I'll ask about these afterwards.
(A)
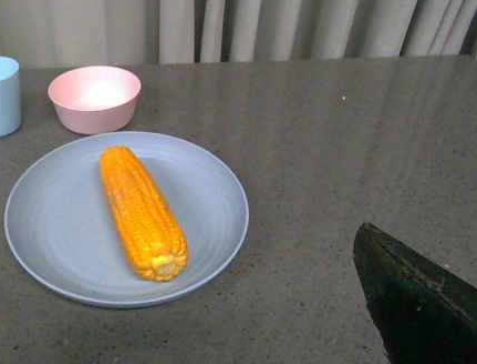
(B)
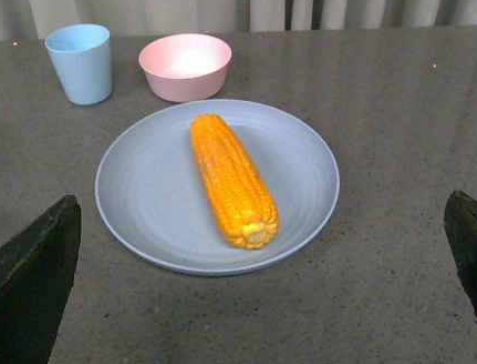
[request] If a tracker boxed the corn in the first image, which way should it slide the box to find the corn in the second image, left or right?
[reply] right
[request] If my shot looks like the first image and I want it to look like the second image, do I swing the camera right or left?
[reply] left
